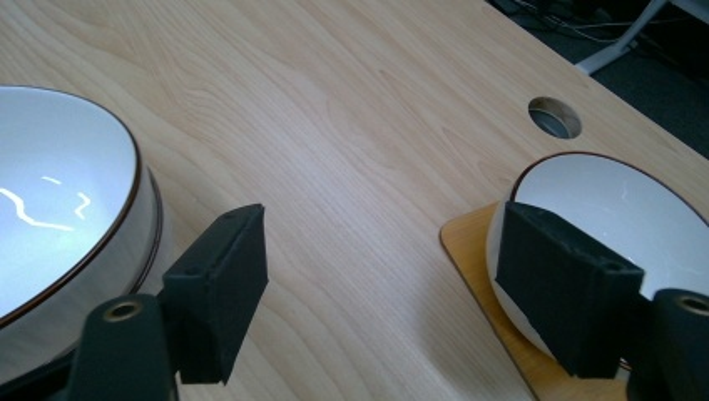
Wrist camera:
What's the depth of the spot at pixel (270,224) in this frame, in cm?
22.1 cm

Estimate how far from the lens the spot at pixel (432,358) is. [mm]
197 mm

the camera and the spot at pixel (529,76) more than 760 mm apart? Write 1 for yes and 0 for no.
0

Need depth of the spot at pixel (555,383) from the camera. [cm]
19.8 cm

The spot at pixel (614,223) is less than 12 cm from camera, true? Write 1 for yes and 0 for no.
0

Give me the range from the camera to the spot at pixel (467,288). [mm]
222 mm

